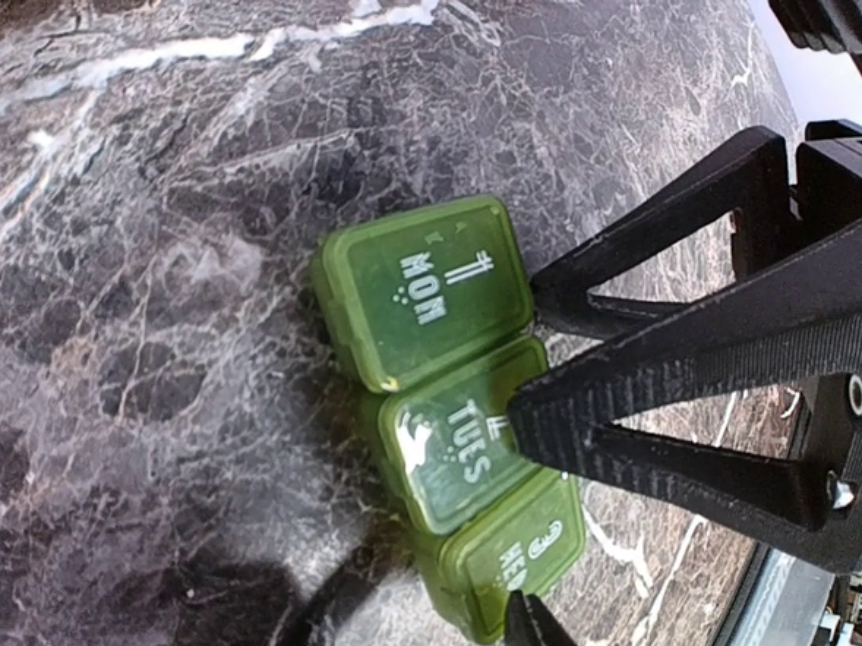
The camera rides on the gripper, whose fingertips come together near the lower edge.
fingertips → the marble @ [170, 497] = 5.6 cm
